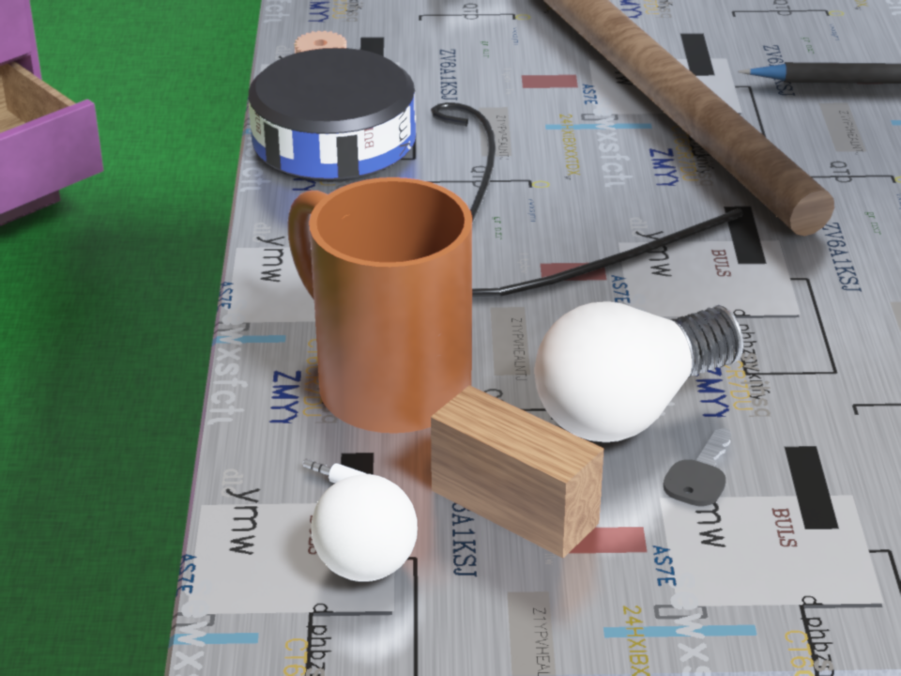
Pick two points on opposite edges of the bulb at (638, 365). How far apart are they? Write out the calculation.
Physical size ≈ 4.9 cm
Opposite edges: (636, 433), (640, 311)
Size in the image = √((640 − 636)² + (433 − 311)²) = 122 px
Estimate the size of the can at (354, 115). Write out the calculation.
Physical size ≈ 8.3 cm
Opposite edges: (250, 115), (415, 115)
Size in the image = 415 − 250 = 165 px
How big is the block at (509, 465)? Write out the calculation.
Physical size ≈ 7.4 cm
Opposite edges: (430, 425), (599, 512)
Size in the image = √((599 − 430)² + (512 − 425)²) = 190 px
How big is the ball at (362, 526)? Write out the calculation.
Physical size ≈ 3.9 cm
Opposite edges: (326, 490), (401, 565)
Size in the image = √((401 − 326)² + (565 − 490)²) = 106 px
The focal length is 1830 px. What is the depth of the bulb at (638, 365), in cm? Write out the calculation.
Depth = focal length × physical size ÷ size in the image = 1830 × 4.9 ÷ 122 = 73.5 cm
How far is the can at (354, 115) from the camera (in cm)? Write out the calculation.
Depth = focal length × physical size ÷ size in the image = 1830 × 8.3 ÷ 165 = 92.1 cm
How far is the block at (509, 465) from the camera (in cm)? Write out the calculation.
Depth = focal length × physical size ÷ size in the image = 1830 × 7.4 ÷ 190 = 71.3 cm
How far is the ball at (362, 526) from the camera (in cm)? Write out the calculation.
Depth = focal length × physical size ÷ size in the image = 1830 × 3.9 ÷ 106 = 67.3 cm
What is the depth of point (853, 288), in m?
0.85
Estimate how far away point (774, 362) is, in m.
0.80
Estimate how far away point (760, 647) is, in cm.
66.7
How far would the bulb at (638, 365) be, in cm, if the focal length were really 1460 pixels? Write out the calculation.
Depth = focal length × physical size ÷ size in the image = 1460 × 4.9 ÷ 122 = 58.6 cm
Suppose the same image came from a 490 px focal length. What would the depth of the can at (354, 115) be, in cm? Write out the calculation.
Depth = focal length × physical size ÷ size in the image = 490 × 8.3 ÷ 165 = 24.6 cm
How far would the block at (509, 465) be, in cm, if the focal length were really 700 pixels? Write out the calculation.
Depth = focal length × physical size ÷ size in the image = 700 × 7.4 ÷ 190 = 27.3 cm
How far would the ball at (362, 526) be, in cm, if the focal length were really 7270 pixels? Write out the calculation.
Depth = focal length × physical size ÷ size in the image = 7270 × 3.9 ÷ 106 = 267.5 cm
